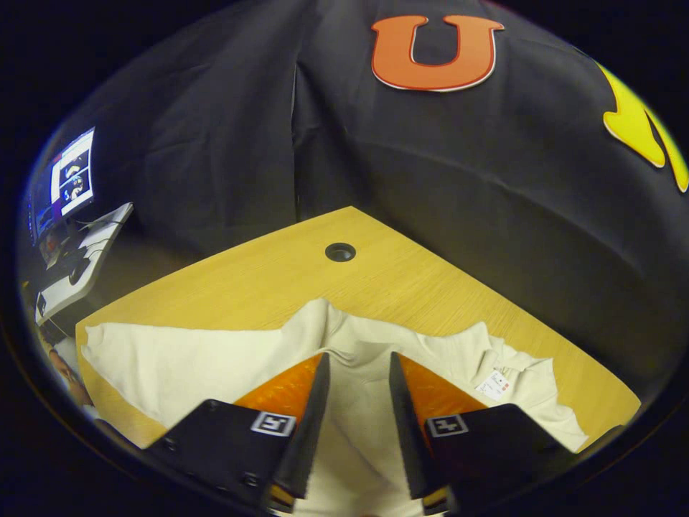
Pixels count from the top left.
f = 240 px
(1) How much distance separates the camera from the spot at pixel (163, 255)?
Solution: 75.9 centimetres
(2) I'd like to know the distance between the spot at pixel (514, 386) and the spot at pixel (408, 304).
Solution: 19.7 centimetres
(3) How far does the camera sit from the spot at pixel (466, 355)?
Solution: 22.2 centimetres
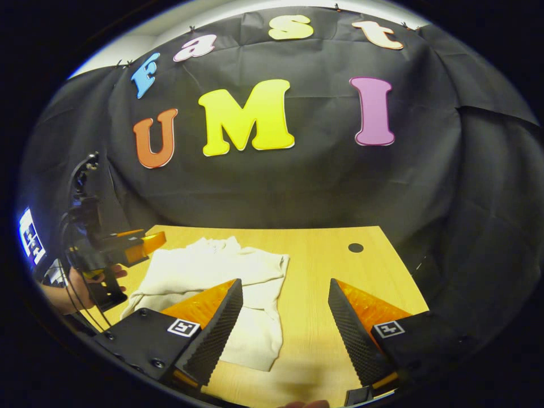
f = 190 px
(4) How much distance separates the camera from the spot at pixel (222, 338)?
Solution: 8.1 centimetres
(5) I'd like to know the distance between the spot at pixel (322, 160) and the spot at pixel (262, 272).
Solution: 45.9 centimetres
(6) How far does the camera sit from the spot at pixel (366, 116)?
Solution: 49.9 centimetres
